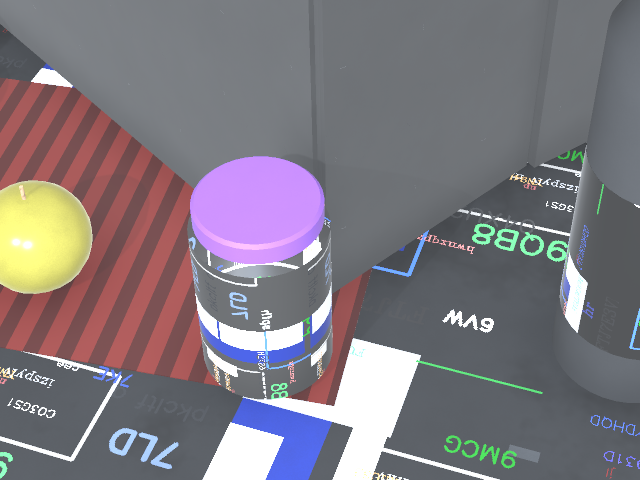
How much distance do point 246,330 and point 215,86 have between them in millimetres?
165

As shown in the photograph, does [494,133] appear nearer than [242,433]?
No

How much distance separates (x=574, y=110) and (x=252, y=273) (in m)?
0.31

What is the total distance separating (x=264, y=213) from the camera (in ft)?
2.14

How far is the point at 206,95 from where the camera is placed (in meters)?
0.77

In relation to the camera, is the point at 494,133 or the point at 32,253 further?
the point at 494,133

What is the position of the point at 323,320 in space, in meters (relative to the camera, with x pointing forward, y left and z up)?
(0.703, -0.002, -0.046)

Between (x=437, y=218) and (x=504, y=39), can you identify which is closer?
(x=504, y=39)

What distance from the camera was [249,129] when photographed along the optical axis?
750 mm

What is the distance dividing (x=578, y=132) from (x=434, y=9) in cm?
21.7

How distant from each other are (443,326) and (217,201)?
0.19m

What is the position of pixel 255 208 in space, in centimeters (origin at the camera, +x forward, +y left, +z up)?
(65.6, 3.4, 1.7)

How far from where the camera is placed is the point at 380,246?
0.80 meters

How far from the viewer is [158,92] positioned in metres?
0.83

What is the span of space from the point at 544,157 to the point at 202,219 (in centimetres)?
30.9

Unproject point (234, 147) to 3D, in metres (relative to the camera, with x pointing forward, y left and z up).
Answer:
(0.778, 0.054, 0.058)

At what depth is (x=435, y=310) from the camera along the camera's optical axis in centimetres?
77.8

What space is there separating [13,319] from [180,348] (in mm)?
110

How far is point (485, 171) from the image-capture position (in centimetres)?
83.5

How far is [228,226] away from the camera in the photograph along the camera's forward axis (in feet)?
2.12

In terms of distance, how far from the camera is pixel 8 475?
69.7 cm

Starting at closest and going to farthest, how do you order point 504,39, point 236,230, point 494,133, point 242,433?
point 236,230 < point 242,433 < point 504,39 < point 494,133

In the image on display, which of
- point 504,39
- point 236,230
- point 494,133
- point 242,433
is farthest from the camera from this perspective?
point 494,133
